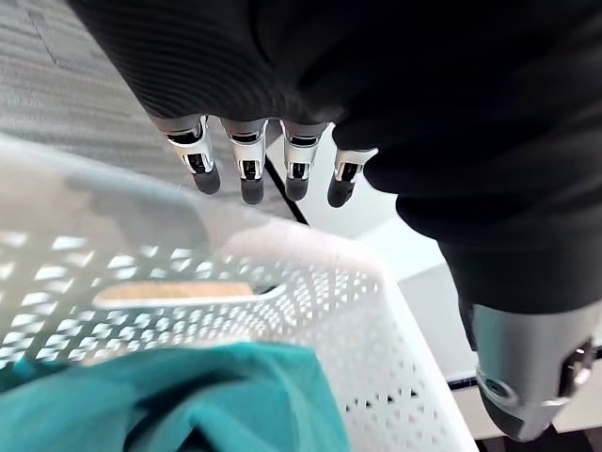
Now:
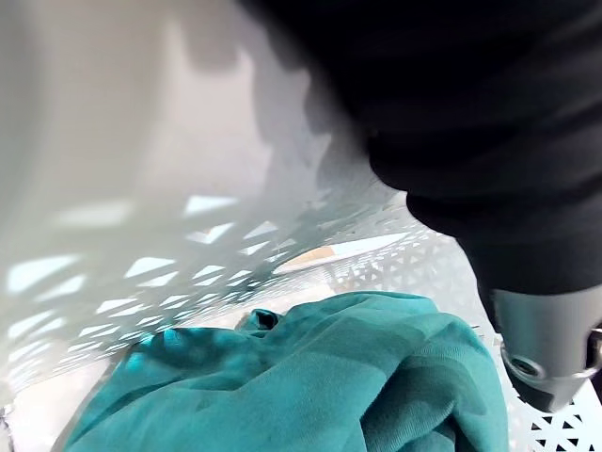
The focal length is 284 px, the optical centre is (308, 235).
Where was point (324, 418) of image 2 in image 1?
out of view
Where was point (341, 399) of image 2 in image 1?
out of view
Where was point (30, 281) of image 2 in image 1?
out of view
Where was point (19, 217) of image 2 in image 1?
out of view
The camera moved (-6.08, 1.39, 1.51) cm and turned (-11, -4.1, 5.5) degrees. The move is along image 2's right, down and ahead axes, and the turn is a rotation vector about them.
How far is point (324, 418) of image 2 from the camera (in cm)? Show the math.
In image 1: out of view, so can't triangulate
Depth by eye ≈ 8.9 cm
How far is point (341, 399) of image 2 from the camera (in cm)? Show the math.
In image 1: out of view, so can't triangulate
Depth by eye ≈ 9.2 cm
